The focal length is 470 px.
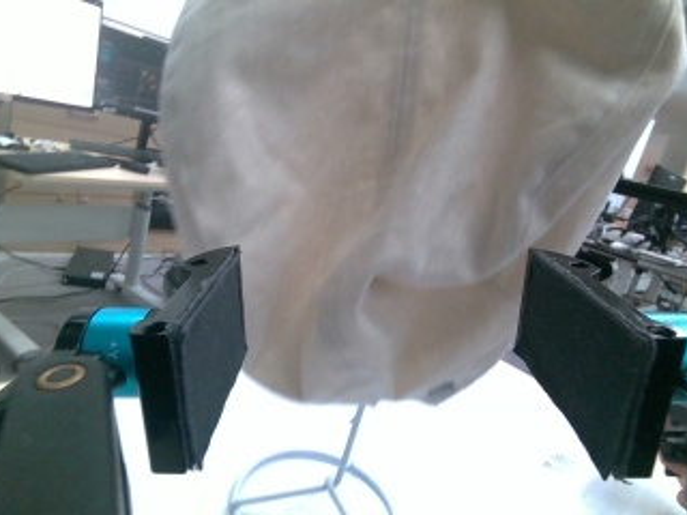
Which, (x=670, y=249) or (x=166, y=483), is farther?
(x=670, y=249)

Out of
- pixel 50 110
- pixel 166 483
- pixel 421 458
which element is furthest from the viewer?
pixel 50 110

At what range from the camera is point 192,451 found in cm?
7.3

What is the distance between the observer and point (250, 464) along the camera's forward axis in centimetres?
40.6

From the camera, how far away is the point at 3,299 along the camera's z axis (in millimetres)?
1920

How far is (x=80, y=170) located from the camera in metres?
1.443

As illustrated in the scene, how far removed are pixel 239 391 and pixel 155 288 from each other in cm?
203.3

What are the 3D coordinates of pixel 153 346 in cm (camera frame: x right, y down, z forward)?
(-2.8, 1.3, 6.8)

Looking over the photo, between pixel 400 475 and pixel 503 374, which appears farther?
pixel 503 374

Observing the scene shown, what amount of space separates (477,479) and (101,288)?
7.316ft

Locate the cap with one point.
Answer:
(419,194)

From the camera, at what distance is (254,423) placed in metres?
0.465

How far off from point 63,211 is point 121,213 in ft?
0.820

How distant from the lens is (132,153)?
6.317 feet

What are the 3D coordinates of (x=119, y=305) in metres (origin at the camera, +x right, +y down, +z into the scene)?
(-1.048, 0.226, 2.155)

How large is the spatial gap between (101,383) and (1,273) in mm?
2597

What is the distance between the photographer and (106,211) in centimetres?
199.3

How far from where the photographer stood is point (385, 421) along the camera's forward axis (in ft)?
1.748
